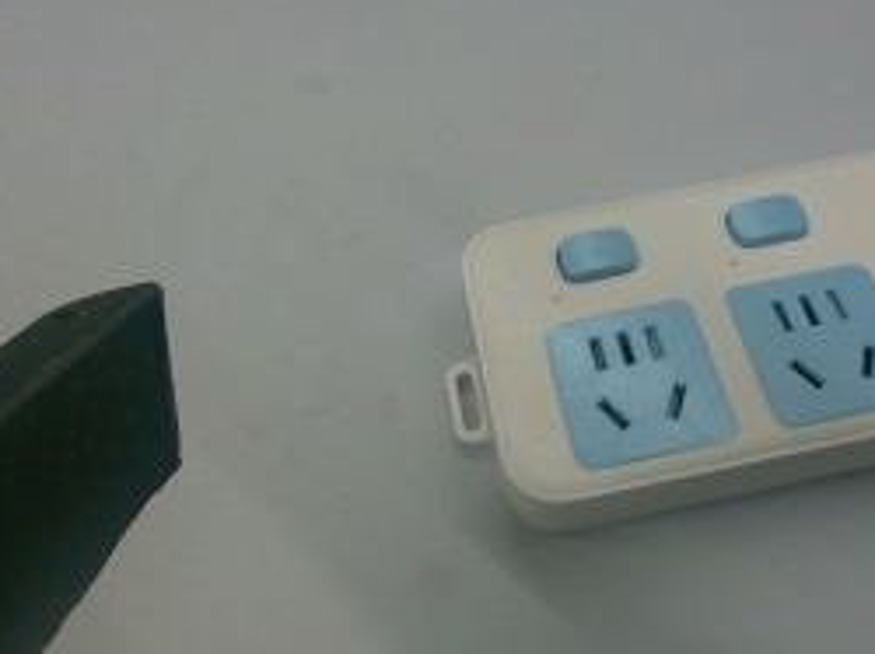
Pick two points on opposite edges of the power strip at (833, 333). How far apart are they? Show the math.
Physical span ≈ 7.3 cm
Edge pixels: (800, 169), (860, 467)
Span in the image = √((860 − 800)² + (467 − 169)²) = 304 px
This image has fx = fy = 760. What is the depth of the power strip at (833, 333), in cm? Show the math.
Depth = focal length × physical span ÷ span in the image = 760 × 7.3 ÷ 304 = 18.2 cm
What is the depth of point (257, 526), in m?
0.183
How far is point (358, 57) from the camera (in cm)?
27.3
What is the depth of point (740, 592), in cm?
16.6
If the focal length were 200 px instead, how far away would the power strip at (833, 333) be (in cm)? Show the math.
Depth = focal length × physical span ÷ span in the image = 200 × 7.3 ÷ 304 = 4.8 cm
